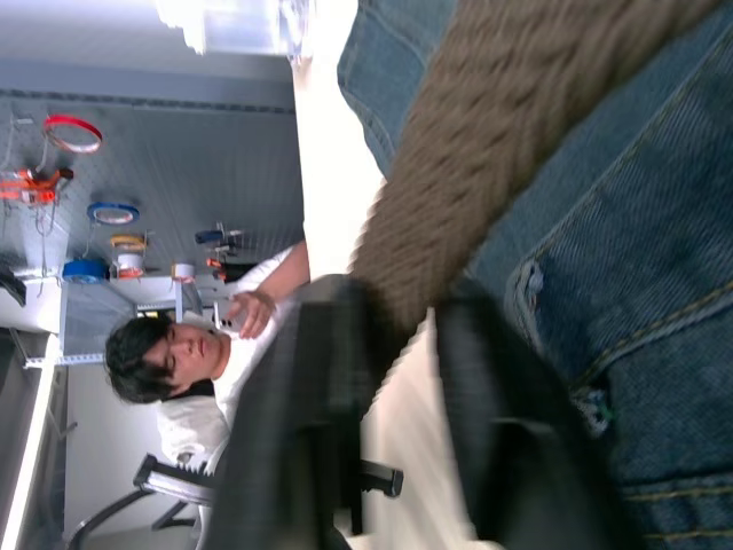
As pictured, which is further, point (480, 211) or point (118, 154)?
point (118, 154)

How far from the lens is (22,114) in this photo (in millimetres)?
728

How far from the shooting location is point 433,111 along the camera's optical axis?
6.7 cm

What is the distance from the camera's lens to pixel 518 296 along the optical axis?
163 millimetres

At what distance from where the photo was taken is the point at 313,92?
532mm

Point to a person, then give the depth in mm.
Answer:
(230, 345), 1047 mm

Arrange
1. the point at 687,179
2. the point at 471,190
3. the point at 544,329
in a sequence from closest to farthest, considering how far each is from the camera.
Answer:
the point at 471,190
the point at 687,179
the point at 544,329

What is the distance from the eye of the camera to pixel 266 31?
0.492 metres

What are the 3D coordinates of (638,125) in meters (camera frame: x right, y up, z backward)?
(0.070, 0.037, -0.112)

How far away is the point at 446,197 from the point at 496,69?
19 mm

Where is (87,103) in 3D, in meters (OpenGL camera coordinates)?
(-0.449, 0.274, -0.729)

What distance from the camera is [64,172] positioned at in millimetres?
868

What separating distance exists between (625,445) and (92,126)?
898mm

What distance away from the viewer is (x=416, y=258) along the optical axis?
0.246 feet

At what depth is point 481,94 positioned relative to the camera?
61 mm

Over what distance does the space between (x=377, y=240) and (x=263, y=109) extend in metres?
0.771

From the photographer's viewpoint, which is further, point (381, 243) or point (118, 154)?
point (118, 154)
